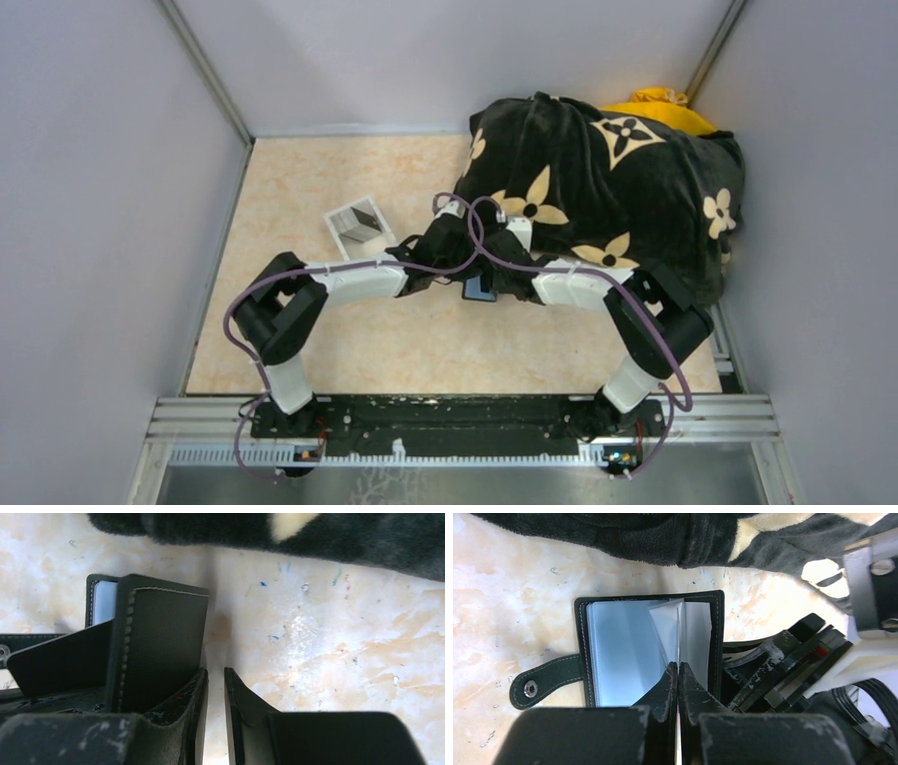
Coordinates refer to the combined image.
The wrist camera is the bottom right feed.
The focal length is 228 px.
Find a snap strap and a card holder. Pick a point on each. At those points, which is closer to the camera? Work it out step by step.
Snap strap: at (542, 683), depth ≈ 15.4 cm
Card holder: at (621, 649), depth ≈ 17.4 cm
Comparison: 15.4 < 17.4
Answer: snap strap
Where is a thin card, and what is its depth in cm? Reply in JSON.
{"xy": [678, 631], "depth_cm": 15.7}
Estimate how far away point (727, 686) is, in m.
0.15
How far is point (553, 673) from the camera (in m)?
0.16
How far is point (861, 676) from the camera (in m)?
0.10
